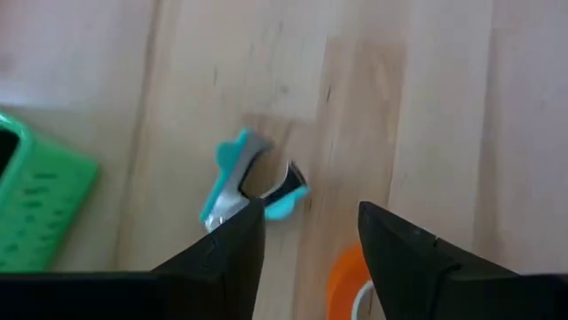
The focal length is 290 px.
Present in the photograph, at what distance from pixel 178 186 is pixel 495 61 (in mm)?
180

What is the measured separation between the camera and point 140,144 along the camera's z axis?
0.157 m

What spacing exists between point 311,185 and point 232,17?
4.04 inches

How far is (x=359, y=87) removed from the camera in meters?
0.153

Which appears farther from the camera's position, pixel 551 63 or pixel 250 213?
pixel 551 63

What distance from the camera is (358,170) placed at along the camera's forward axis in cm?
15.0

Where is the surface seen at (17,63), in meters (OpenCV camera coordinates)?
(-0.155, -0.057, 0.165)

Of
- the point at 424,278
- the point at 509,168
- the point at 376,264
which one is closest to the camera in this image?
the point at 424,278

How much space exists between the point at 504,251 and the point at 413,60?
0.108 meters

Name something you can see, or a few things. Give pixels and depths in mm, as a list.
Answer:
- teal staple remover (232,176): 137 mm
- red tape roll (348,280): 140 mm

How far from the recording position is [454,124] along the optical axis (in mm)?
149

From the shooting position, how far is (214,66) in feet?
0.518

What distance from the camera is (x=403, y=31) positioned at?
15.3cm

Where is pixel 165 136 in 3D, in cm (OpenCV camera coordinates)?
(-6.6, -1.4, 15.7)

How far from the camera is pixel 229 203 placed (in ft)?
0.447

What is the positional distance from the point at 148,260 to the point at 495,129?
0.640ft

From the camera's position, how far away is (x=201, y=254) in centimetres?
6.6

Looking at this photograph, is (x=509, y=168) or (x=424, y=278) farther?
(x=509, y=168)
